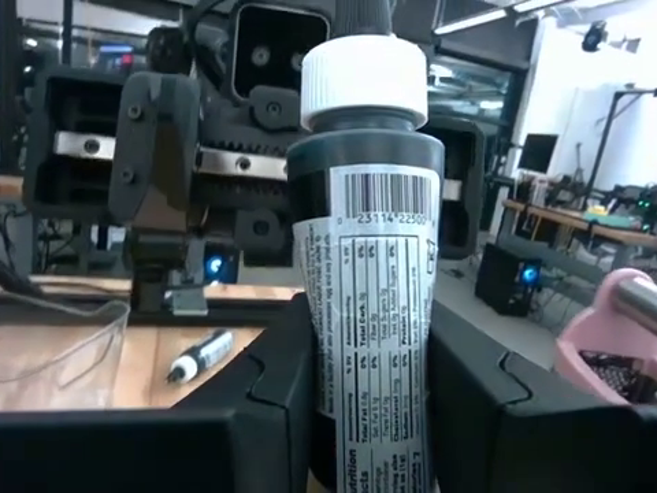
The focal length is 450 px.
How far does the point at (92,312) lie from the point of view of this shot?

About 614 millimetres.

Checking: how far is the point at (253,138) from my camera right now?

About 188 millimetres.

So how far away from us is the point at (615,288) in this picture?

About 284 millimetres.

